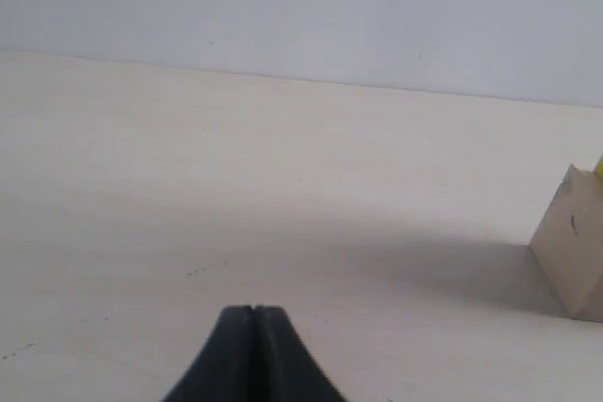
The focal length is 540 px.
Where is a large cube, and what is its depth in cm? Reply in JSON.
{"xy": [574, 249], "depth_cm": 38.7}
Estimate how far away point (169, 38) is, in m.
0.65
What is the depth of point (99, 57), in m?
0.66
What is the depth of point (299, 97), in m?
0.63
